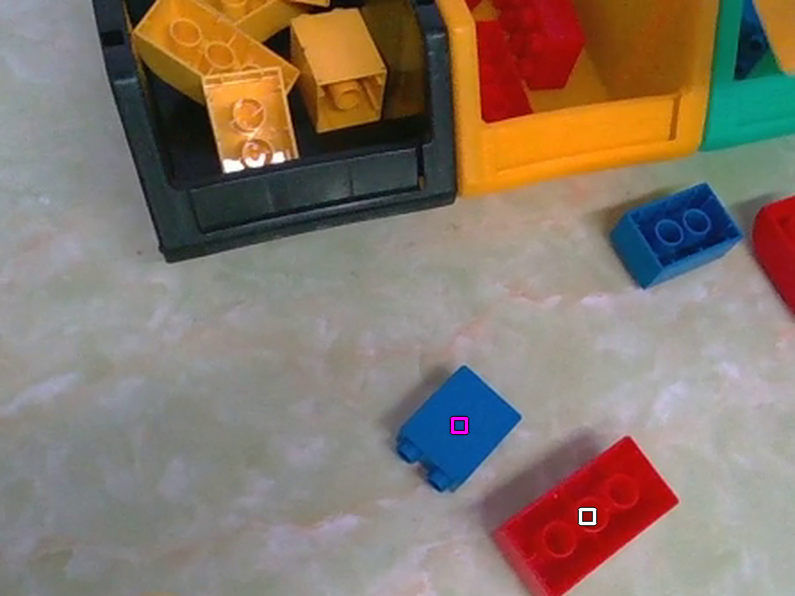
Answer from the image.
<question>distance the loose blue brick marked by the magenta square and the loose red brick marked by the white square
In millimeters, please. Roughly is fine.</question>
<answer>59 millimetres.</answer>
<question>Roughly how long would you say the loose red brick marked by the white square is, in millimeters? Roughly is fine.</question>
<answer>67 millimetres.</answer>
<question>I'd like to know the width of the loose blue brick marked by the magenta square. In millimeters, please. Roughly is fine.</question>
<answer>41 millimetres.</answer>
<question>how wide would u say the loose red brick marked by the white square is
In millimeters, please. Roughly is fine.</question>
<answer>33 millimetres.</answer>
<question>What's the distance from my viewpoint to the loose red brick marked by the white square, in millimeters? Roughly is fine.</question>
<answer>262 millimetres.</answer>
